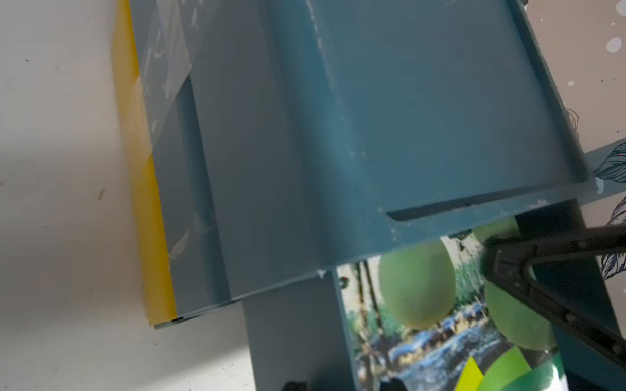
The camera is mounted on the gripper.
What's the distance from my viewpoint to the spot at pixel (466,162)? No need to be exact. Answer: approximately 5 inches
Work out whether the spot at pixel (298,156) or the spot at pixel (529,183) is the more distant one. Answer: the spot at pixel (529,183)
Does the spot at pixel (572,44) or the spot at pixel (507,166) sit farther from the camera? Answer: the spot at pixel (572,44)
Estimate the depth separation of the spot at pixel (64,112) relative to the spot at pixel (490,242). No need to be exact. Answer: approximately 5 inches
